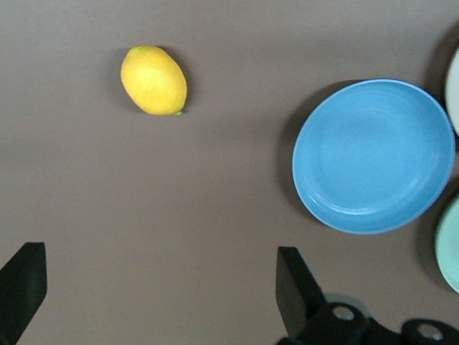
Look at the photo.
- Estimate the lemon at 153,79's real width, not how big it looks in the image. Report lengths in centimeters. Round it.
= 7
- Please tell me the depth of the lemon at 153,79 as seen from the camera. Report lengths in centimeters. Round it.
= 41
